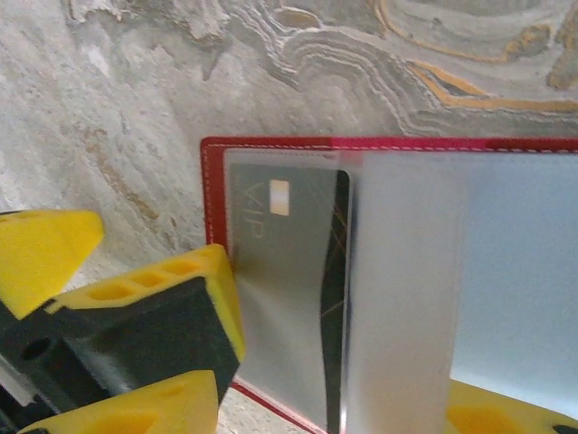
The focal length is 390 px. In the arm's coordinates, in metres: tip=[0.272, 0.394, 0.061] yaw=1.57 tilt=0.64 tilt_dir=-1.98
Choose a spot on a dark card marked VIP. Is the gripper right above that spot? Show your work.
Dark card marked VIP: pixel (294, 287)
Going straight down, the gripper lands at: (347, 344)
Gap right in the picture ≈ -0.021 m
Gap up in the picture ≈ 0.013 m
Picture right, in the arm's axes = (cos(yaw), sin(yaw)) = (cos(1.57), sin(1.57)) = (0.001, 1.000)
Picture up, in the arm's axes = (-sin(yaw), cos(yaw)) = (-1.000, 0.001)
Move = gap right × picture right + gap up × picture up = -0.021 × (0.001, 1.000) + 0.013 × (-1.000, 0.001) = (-0.013, -0.021) m
Target = tip + move = (0.272, 0.394) + (-0.013, -0.021) = (0.259, 0.373) m
Distance to move = √((-0.013)² + (-0.021)²) = 0.025 m
Lined up (within 0.02 m)? 0.025 ≥ 0.02, so no
